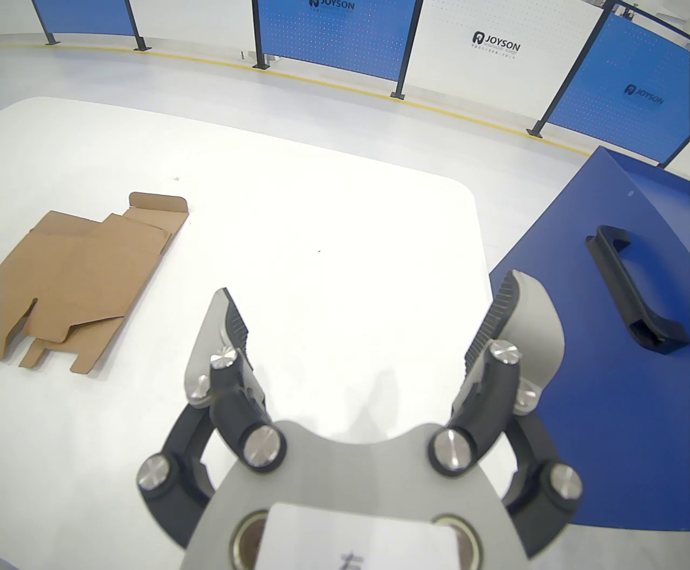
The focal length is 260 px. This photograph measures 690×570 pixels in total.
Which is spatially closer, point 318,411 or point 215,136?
point 318,411

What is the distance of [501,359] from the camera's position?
74mm

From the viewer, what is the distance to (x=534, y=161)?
7.419 ft

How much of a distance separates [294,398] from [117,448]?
0.14 metres

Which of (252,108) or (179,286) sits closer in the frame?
(179,286)

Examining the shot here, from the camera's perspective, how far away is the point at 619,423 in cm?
20.9

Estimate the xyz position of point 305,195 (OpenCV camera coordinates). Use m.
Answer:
(-0.082, -0.114, 0.394)

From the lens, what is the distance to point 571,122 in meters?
2.46

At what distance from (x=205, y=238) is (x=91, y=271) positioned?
125 mm

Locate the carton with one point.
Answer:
(82, 269)

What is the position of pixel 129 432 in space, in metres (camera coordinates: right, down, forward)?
(-0.182, 0.127, 0.180)

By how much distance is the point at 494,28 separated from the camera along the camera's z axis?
2.05 meters

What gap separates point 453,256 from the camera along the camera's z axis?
36.6 cm

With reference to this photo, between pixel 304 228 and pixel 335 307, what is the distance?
0.417 feet

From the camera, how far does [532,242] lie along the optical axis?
409mm

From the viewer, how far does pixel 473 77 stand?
2376mm

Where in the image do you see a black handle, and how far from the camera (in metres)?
[630, 292], 0.226 metres

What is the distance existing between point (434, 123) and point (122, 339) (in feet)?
9.02

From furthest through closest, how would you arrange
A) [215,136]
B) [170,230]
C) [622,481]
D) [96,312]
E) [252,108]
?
[252,108] > [215,136] > [170,230] > [96,312] > [622,481]
